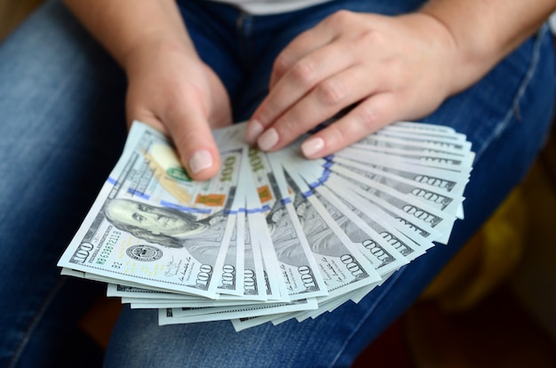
1. distance from camera to the stack of banknotes (mm)? A rough figure will do. Tell me briefly.
About 358 mm from the camera.
